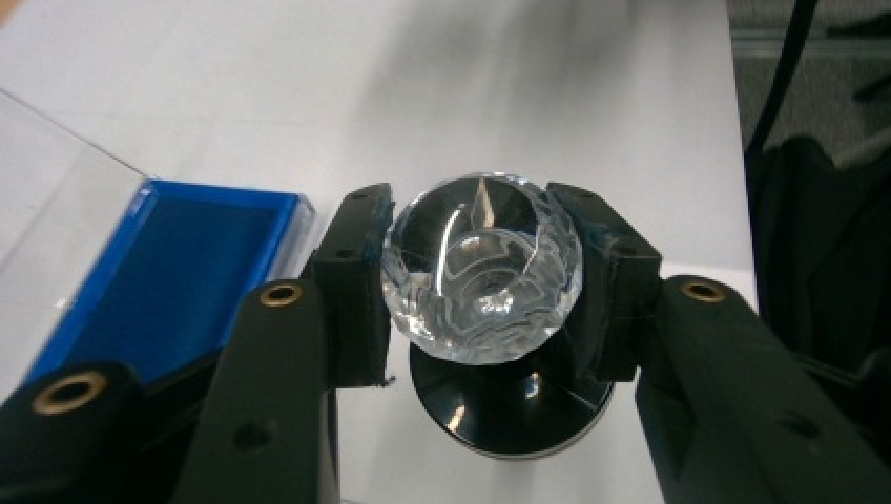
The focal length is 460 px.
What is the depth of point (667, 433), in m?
0.073
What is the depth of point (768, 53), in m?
1.094
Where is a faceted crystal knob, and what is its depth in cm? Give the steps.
Location: (480, 263)
Edges: (482, 175), (482, 364)
Size in pixels = 364 - 175 = 189 px
Physical size: about 4.0 cm
Depth = focal length * physical size / size in pixels = 460 * 4.0 / 189 = 9.7 cm
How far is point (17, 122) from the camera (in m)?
0.284
